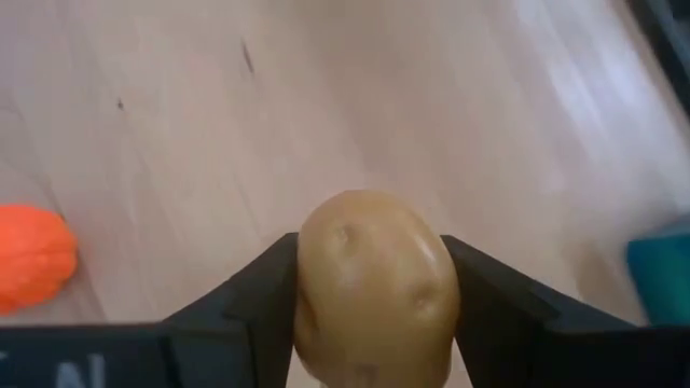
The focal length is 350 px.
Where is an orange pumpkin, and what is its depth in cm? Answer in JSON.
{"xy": [37, 237], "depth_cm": 17.2}
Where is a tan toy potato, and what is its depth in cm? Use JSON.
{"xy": [377, 279], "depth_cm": 8.3}
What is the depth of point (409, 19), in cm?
32.2
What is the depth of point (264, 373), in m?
0.063
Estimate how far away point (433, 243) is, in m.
0.090
